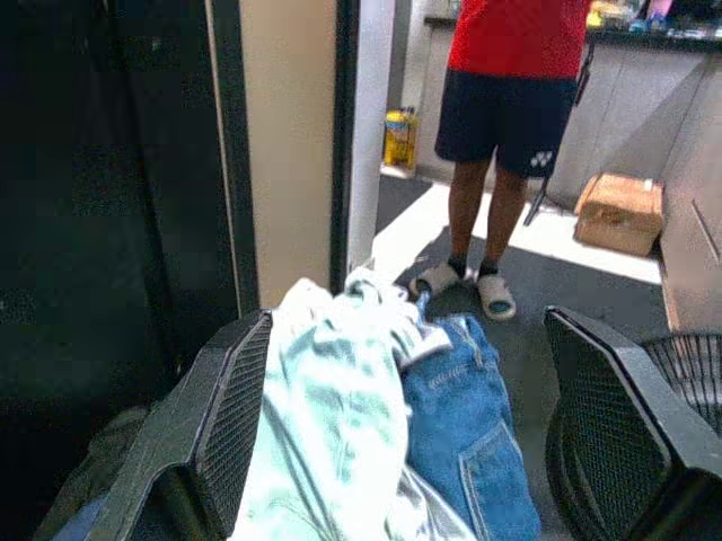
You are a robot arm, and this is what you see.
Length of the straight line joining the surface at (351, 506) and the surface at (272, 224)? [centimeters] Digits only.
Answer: 80.0
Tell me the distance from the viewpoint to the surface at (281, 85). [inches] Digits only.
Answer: 36.1
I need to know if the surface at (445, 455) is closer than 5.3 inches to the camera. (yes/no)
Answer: no
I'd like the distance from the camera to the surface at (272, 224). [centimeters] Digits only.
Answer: 103.4
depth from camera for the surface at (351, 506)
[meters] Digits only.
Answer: 0.300
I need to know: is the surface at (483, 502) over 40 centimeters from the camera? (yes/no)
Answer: no
